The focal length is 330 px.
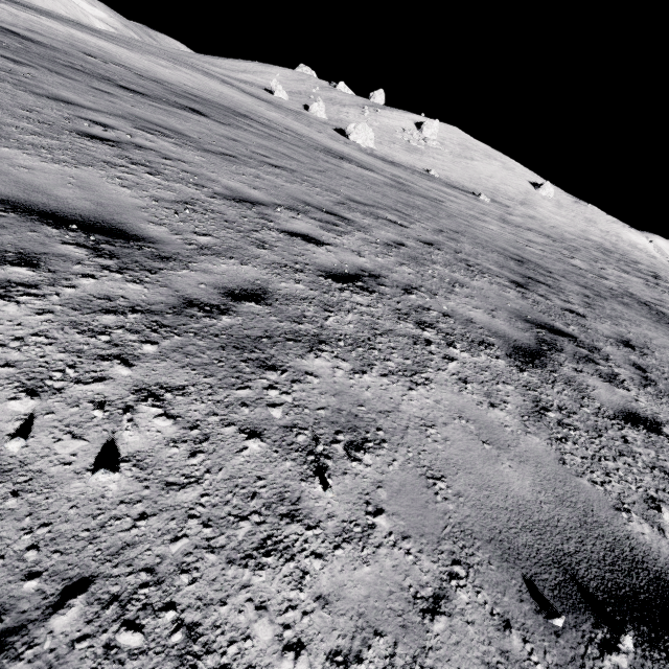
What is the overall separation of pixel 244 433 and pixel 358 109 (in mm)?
73377

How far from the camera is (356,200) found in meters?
8.34

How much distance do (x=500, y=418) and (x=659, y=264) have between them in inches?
2858

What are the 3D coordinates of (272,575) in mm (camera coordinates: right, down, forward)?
(-207, 801, 1112)

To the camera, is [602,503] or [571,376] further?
[571,376]

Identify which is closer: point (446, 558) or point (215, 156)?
point (446, 558)

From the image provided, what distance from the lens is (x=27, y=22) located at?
15.9m

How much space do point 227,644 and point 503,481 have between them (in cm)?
155

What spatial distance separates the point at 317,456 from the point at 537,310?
5509mm

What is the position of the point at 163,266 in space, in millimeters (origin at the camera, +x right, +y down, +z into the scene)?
(-1271, -509, 2488)

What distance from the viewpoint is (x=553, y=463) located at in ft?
7.17

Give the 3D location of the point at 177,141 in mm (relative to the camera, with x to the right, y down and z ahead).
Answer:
(-2949, -3615, 6270)

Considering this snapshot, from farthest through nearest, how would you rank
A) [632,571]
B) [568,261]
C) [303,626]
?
[568,261]
[632,571]
[303,626]

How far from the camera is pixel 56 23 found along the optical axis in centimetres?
1955

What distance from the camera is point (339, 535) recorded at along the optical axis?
129 cm

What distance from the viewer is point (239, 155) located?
7.50m

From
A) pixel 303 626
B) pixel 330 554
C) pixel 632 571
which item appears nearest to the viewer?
pixel 303 626

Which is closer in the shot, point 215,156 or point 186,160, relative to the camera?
point 186,160

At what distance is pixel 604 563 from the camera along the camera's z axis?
5.39 feet

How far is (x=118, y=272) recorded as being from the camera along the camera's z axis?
222cm

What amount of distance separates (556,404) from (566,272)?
43.0 feet

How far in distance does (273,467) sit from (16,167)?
3666mm

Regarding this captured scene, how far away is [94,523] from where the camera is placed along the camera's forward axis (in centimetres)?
108
